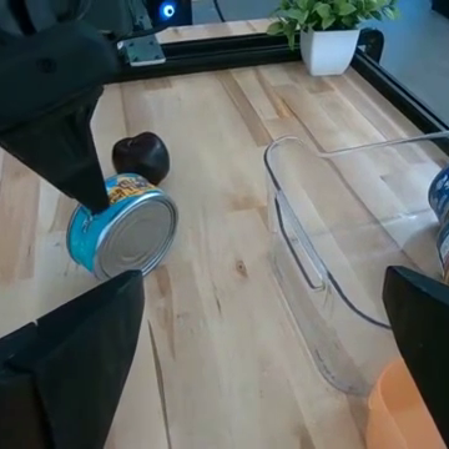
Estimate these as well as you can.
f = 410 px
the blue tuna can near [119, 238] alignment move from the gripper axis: left 94 mm and down 58 mm
